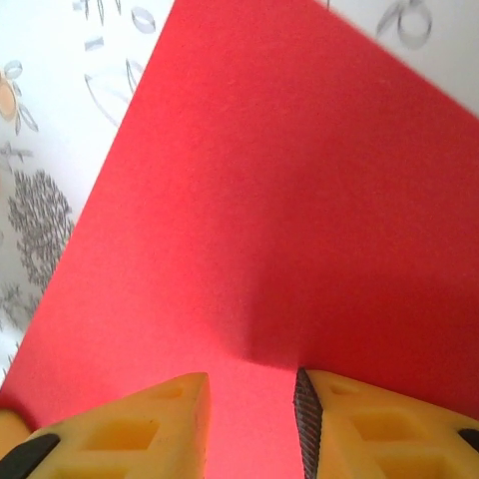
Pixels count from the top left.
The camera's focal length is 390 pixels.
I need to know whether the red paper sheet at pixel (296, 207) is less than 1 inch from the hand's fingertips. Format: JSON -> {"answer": false}
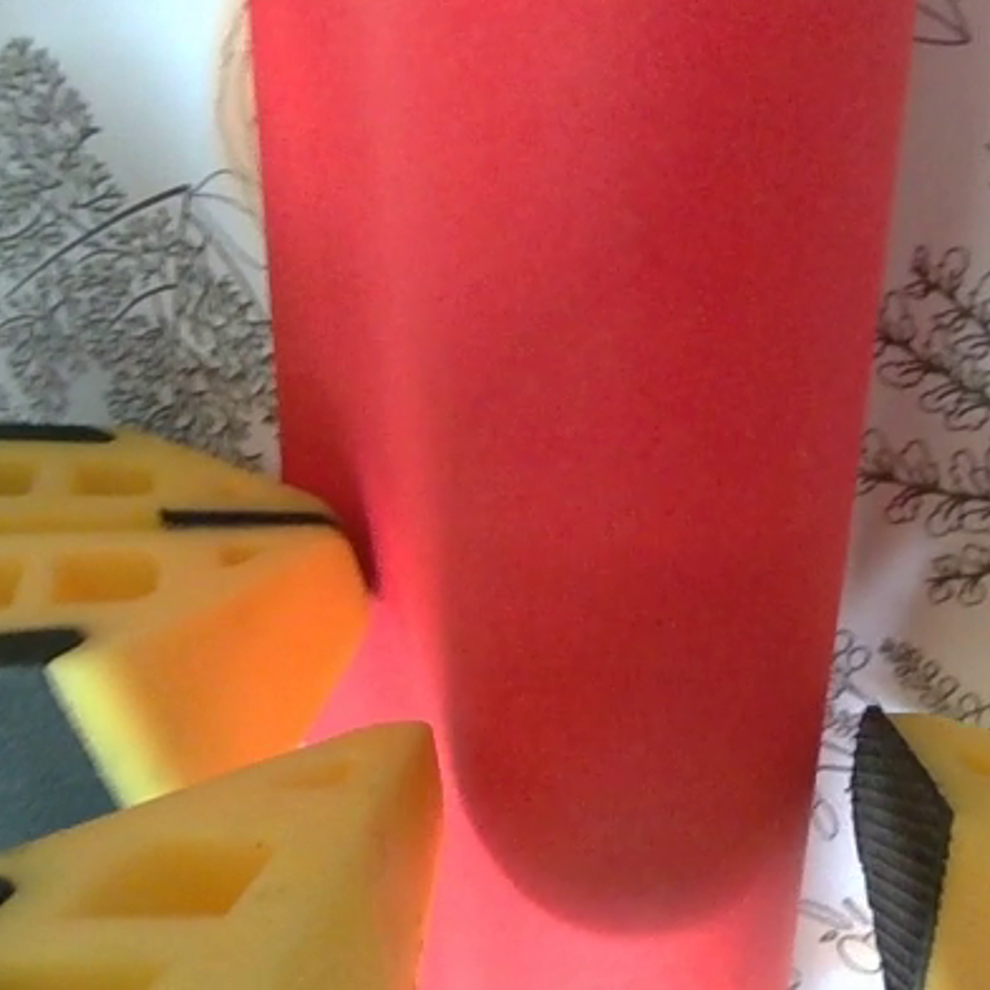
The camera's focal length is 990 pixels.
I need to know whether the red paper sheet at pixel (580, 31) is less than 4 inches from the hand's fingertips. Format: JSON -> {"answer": true}
